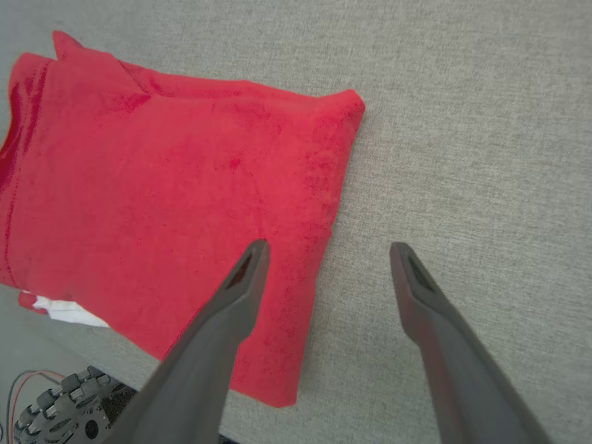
| the spot at pixel 459,152 distance to camera (inches) | 5.6 |
| estimated depth of the spot at pixel 378,290 (inches) | 5.9 |
| the spot at pixel 279,275 range from camera (inches) | 6.0 |
| extra depth of the spot at pixel 371,94 over the spot at pixel 507,361 (inches) | 1.4 |
| the spot at pixel 213,81 camera distance (inches) | 7.4 |
